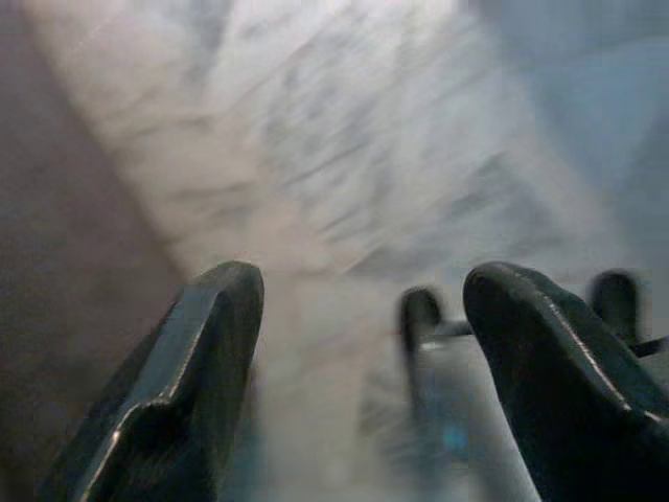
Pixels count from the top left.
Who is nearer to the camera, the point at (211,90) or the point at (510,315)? the point at (510,315)
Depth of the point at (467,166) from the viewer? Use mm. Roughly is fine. 626 millimeters
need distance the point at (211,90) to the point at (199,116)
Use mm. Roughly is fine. 47 millimeters
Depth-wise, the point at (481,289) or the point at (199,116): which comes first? the point at (481,289)
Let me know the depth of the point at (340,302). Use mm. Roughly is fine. 659 millimeters
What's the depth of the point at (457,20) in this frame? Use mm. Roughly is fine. 622 millimeters
